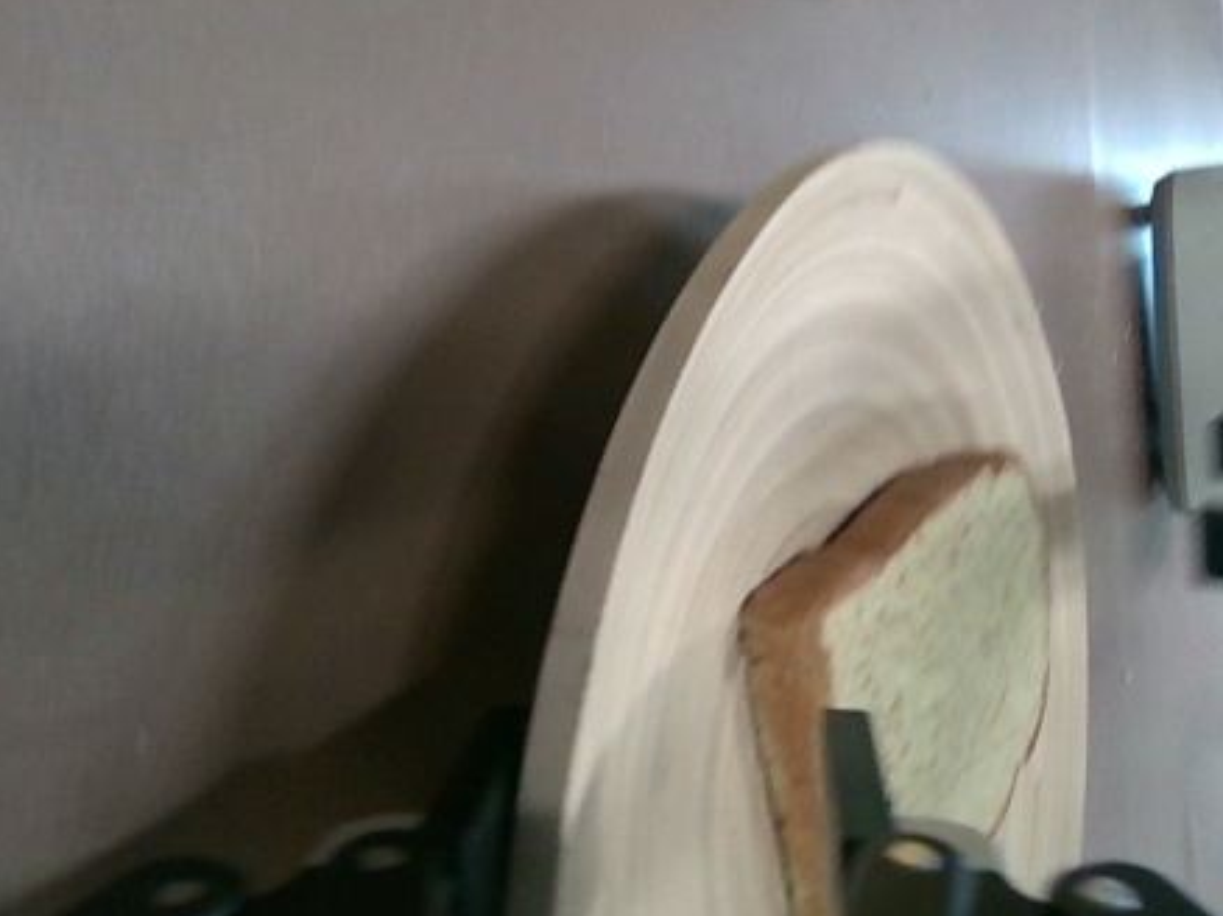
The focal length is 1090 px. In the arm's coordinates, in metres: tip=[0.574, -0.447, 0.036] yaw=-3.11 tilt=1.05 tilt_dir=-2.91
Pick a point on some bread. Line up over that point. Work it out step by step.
Bread: pixel (908, 624)
Going straight down, the gripper lands at: (624, 801)
Offset right in the picture ≈ 0.113 m
Offset up in the picture ≈ 0.015 m
Picture right, in the arm's axes = (cos(yaw), sin(yaw)) = (cos(-3.11), sin(-3.11)) = (-1.000, -0.032)
Picture up, in the arm's axes = (-sin(yaw), cos(yaw)) = (0.032, -1.000)
Move = offset right × picture right + offset up × picture up = 0.113 × (-1.000, -0.032) + 0.015 × (0.032, -1.000) = (-0.113, -0.019) m
Goal = tip + move = (0.574, -0.447) + (-0.113, -0.019) = (0.461, -0.466) m
Length of the move = √((-0.113)² + (-0.019)²) = 0.115 m
Lined up to begin with (within 0.02 m)? 0.115 ≥ 0.02, so no
